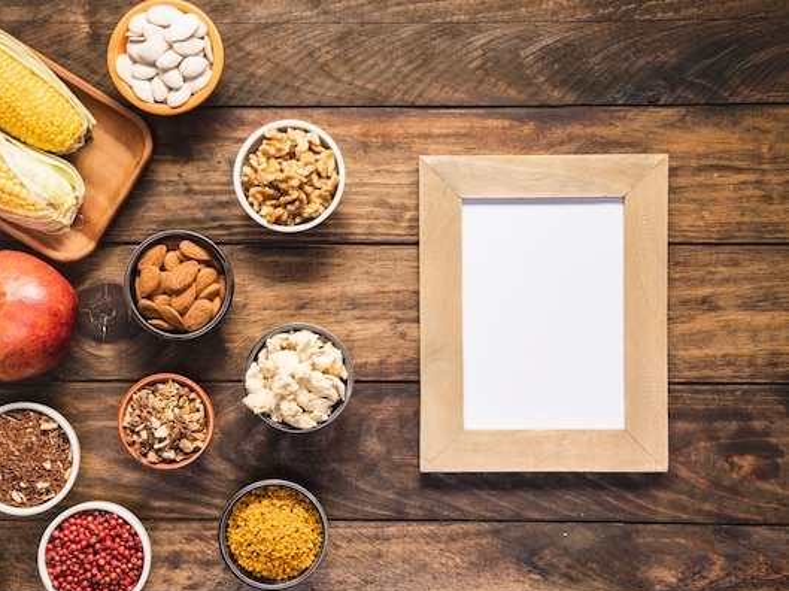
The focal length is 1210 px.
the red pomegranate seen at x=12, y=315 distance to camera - 29.5 inches
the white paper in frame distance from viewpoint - 31.7 inches
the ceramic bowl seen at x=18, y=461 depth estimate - 30.9 inches
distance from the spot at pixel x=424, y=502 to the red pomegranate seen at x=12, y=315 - 11.6 inches
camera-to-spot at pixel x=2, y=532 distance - 32.0 inches
